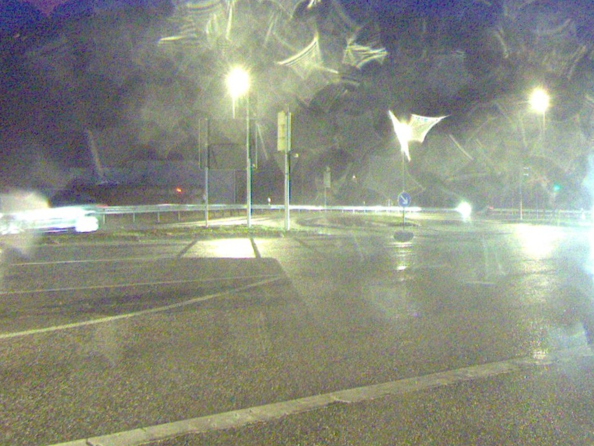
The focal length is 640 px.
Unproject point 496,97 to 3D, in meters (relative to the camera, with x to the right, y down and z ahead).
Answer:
(10.99, -6.62, 34.48)

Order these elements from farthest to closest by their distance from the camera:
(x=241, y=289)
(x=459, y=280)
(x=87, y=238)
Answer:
(x=87, y=238)
(x=459, y=280)
(x=241, y=289)

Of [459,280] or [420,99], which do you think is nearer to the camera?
[459,280]

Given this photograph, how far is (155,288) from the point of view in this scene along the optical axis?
337 inches

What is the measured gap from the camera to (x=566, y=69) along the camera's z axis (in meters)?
32.9

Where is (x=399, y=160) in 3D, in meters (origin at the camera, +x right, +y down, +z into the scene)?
(4.09, -2.40, 25.09)

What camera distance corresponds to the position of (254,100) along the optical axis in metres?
19.7

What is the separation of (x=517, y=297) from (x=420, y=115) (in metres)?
17.5

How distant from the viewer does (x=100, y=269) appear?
10.1m

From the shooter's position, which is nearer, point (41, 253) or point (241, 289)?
point (241, 289)

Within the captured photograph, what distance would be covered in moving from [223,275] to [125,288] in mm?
1571

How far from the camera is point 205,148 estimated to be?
19526mm

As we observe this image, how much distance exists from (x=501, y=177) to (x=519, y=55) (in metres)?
6.35

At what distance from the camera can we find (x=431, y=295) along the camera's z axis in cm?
831

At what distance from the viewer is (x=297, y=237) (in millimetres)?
15770

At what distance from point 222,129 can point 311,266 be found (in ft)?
32.2

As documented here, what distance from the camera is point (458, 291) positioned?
8.45 metres

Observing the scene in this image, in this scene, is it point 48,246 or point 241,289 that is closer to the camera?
point 241,289

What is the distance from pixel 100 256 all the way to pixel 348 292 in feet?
17.1

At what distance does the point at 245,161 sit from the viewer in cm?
1976

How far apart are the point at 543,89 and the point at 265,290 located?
29.3 metres

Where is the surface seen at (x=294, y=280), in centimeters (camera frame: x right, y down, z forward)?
(-3, 79, 929)

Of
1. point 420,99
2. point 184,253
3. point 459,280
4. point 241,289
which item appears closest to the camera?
point 241,289
